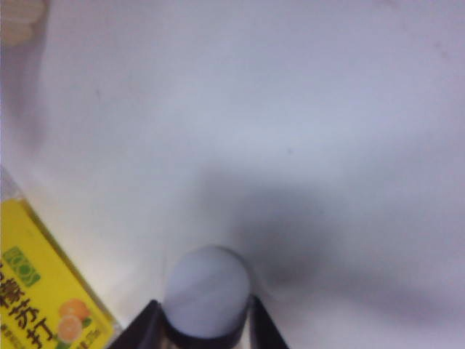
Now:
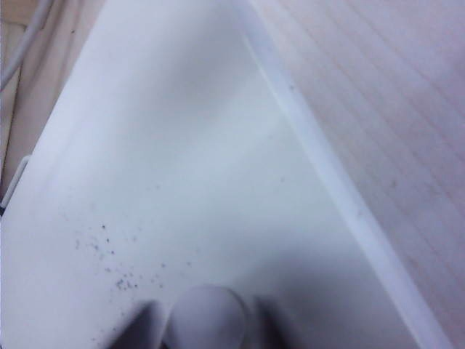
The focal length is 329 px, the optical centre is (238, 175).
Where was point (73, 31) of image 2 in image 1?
out of view
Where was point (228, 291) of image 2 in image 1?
moved
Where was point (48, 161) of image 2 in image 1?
out of view
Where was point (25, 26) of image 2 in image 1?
out of view
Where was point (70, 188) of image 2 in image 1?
out of view
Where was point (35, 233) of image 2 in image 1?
out of view
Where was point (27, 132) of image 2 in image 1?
out of view
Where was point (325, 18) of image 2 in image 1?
out of view
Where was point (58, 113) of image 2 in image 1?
out of view
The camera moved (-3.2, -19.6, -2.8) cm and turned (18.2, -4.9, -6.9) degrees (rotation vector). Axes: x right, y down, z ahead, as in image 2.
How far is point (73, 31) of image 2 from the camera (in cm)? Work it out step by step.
Same point in image 1: out of view, so can't triangulate
Estimated depth ~ 26.0 cm
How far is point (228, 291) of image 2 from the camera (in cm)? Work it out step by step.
Same point in image 1: it moved, so can't triangulate
Estimated depth ~ 11.9 cm
